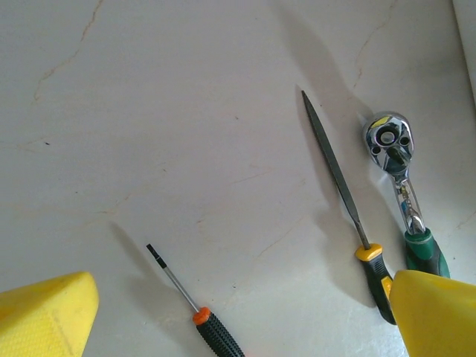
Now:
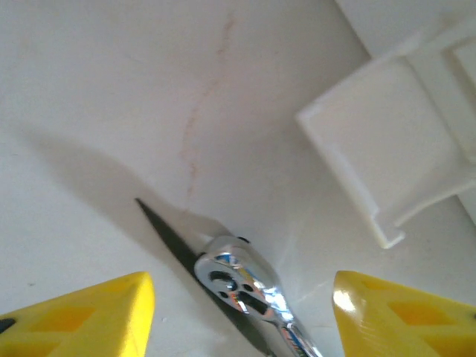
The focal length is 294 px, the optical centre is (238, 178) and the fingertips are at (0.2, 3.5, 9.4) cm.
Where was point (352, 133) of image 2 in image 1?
out of view
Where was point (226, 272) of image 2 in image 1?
[396, 125]
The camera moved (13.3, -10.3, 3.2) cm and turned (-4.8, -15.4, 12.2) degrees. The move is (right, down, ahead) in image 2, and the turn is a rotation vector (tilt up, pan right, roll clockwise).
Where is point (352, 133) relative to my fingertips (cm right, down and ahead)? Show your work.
Same point in image 1: out of view, so can't triangulate
Estimated depth: about 8.1 cm
Right of the camera = (x - centre x) * depth / focal length = (352 - 238) * 8.1 / 294 = 3.1 cm
Down from the camera = (y - centre y) * depth / focal length = (133 - 178) * 8.1 / 294 = -1.2 cm
From the fingertips = (right, down, depth) - fingertips = (3.1, -1.2, 8.1) - (0.2, 3.5, 9.4) = (2.9, -4.7, -1.3) cm
Would closing now pinch that exact spot? no
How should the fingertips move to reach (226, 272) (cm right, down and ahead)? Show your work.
Same point in image 1: (396, 125)
Lens distortion: small
Corrected for the turn = (396, 125) rotated by (4.8, 15.4, -12.2) degrees = (501, 35)
Disparity in x = 501 - 226 = 275 px
Pixels from centre = 501 - 238 = 263 px
Depth = (focal length * move right - pixels from centre * move ahead) / disparity = (294 * 13.3 - 263 * 3.2) / 275 = (3910.2 - 841.6) / 275 = 3068.6 / 275 = 11.2 cm
Right of the camera = (x - centre x) * depth / focal length = (226 - 238) * 11.2 / 294 = -0.5 cm
Down from the camera = (y - centre y) * depth / focal length = (272 - 178) * 11.2 / 294 = 3.6 cm
From the fingertips = (right, down, depth) - fingertips = (-0.5, 3.6, 11.2) - (0.2, 3.5, 9.4) = (-0.7, 0.1, 1.8) cm
Would closing now pinch that exact spot? no
